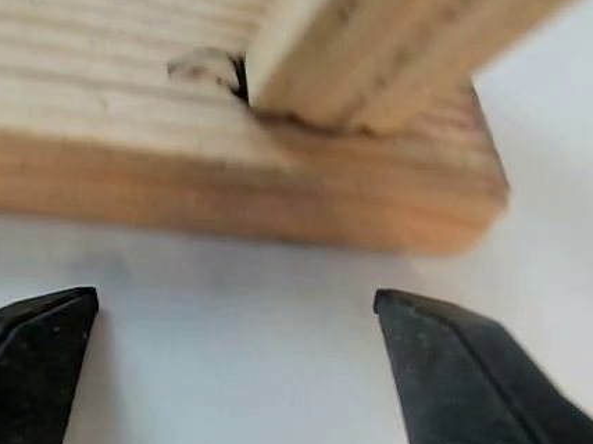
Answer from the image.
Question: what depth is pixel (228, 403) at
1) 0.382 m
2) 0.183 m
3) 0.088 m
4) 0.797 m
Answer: 3

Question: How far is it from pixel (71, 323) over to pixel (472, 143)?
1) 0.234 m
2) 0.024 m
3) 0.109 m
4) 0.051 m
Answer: 3

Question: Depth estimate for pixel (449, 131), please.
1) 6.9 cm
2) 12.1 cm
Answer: 2

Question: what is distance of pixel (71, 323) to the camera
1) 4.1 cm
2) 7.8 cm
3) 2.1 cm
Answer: 2

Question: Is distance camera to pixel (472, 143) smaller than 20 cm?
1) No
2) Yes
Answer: 2

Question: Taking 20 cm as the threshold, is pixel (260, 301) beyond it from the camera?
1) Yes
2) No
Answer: 2

